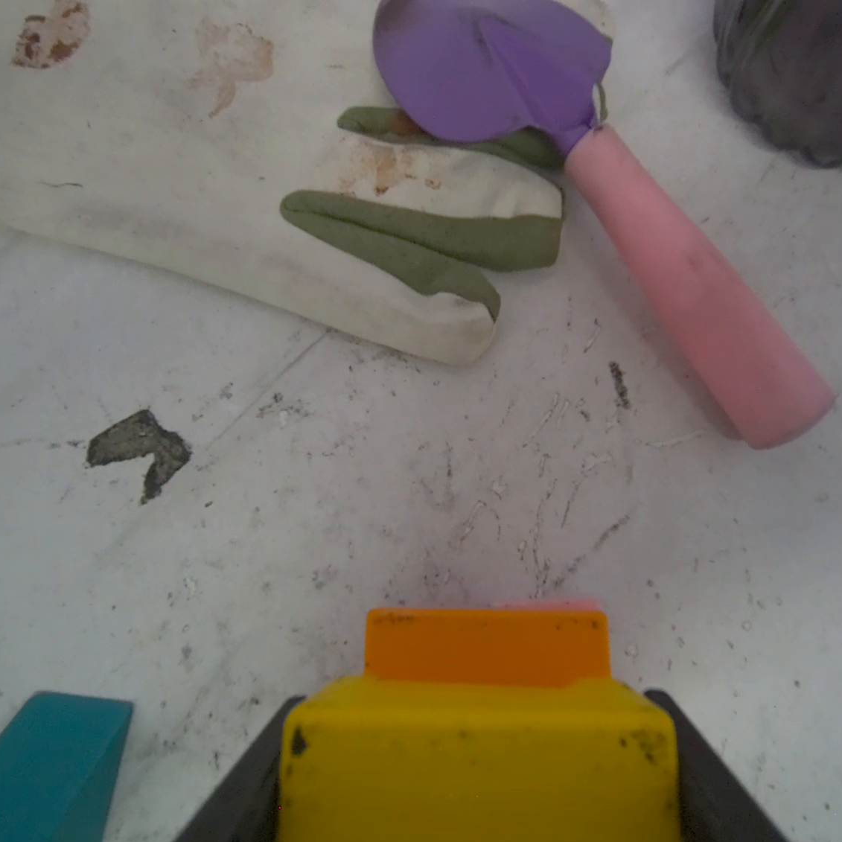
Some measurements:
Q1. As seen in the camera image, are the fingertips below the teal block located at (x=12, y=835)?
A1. No.

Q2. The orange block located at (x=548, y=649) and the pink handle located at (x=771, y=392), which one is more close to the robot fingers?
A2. The orange block is the nearer one.

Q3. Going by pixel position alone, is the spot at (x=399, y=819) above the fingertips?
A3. No.

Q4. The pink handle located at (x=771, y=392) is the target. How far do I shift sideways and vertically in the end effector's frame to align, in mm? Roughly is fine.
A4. Aligning the claw with the pink handle located at (x=771, y=392) in the tool frame takes 84 mm right and 34 mm up.

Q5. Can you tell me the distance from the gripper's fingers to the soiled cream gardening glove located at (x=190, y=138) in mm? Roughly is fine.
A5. My estimate: 193 mm.

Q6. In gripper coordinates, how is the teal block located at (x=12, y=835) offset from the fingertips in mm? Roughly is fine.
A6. About 105 mm left, 43 mm down and 4 mm forward.

